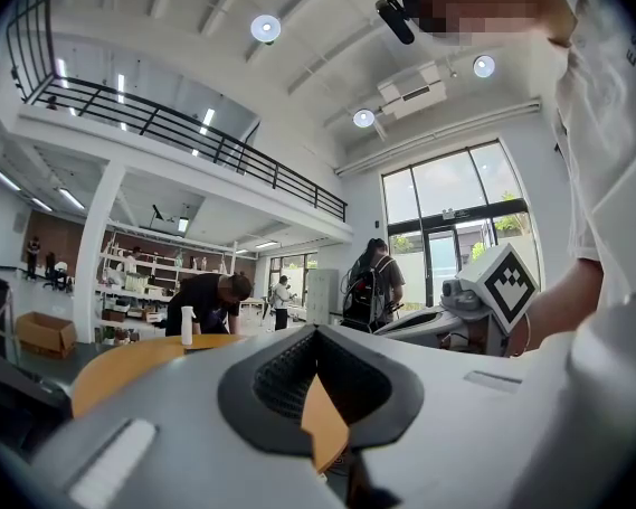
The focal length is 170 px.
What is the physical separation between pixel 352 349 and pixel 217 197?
2.858 metres

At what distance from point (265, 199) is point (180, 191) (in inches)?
61.20

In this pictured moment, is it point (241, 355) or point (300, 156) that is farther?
point (300, 156)

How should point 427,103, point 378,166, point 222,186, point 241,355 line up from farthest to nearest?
1. point 378,166
2. point 427,103
3. point 222,186
4. point 241,355

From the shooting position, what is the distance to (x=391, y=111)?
121.15 inches

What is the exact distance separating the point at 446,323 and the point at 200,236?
220.99 inches

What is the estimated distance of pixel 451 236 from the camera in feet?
10.816

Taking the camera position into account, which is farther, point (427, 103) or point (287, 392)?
point (427, 103)

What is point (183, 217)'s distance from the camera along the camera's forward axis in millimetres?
2802

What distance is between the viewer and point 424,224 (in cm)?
367.6

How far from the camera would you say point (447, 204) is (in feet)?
10.919

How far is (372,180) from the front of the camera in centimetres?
451.5

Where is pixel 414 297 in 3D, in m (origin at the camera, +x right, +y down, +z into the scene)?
(2.255, 1.020, 3.626)

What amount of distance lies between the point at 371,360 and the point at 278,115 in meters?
4.807

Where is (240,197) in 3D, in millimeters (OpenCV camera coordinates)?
(-1246, -912, 2487)

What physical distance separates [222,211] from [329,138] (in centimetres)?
384.1

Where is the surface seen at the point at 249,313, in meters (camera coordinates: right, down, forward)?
(-2.064, 1.821, 4.809)

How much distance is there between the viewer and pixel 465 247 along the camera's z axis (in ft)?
10.164

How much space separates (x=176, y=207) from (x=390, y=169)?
5473 millimetres

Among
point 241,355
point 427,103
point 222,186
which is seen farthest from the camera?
point 427,103

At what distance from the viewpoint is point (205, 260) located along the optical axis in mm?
2320

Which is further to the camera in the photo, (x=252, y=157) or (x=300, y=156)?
(x=300, y=156)

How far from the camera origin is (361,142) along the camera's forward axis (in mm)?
4616
